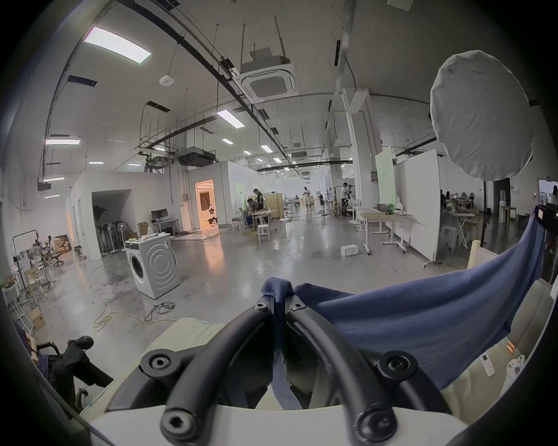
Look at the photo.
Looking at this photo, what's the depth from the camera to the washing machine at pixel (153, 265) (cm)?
About 181.2 cm.
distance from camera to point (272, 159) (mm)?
It's about 7510 mm away.
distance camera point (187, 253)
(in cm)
402.0 cm, roughly.
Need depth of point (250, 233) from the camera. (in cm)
The camera is 557.9 cm from point (250, 233).
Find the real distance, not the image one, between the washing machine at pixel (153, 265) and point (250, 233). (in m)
I'd say 3.847 m.
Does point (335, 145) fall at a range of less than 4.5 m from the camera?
No.
